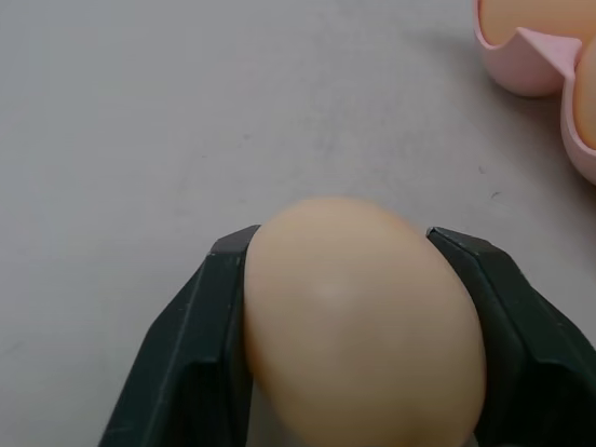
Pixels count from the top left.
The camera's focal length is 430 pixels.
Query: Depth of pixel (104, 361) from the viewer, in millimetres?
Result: It's about 82 millimetres away.
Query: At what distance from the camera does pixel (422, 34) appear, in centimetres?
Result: It's about 15.2 centimetres away.
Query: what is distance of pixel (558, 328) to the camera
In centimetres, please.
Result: I'd estimate 6.3 centimetres.
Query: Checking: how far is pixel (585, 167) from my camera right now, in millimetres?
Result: About 110 millimetres.
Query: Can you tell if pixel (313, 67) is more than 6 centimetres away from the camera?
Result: yes
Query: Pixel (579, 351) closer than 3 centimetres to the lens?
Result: no
